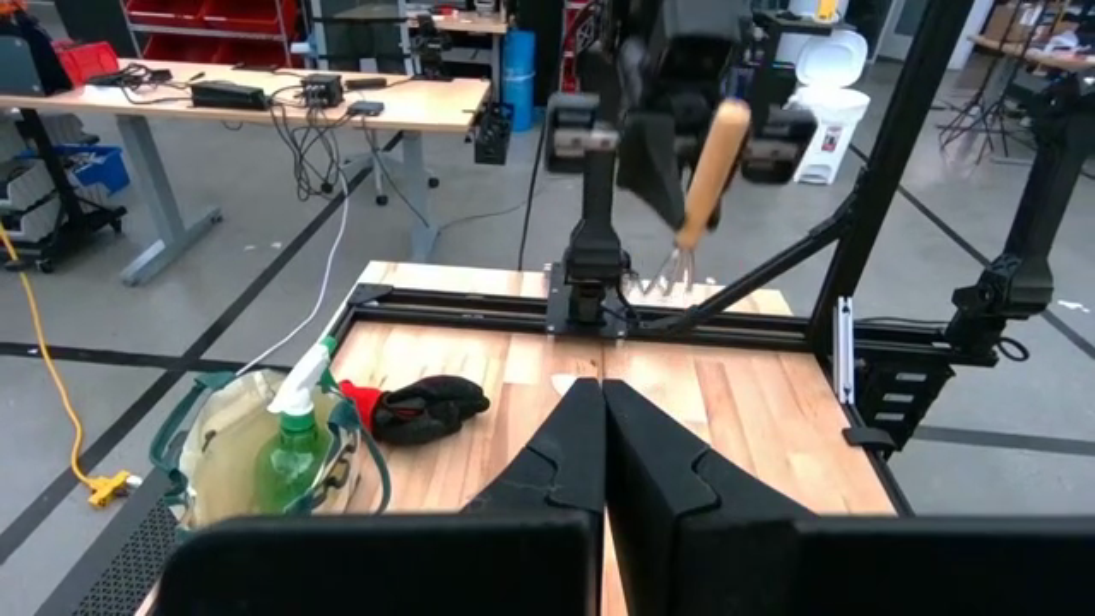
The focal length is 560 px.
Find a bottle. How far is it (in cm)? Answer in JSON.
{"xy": [291, 459], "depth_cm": 51.9}
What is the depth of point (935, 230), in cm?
341.9
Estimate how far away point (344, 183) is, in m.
3.224
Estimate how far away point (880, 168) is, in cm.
70.0
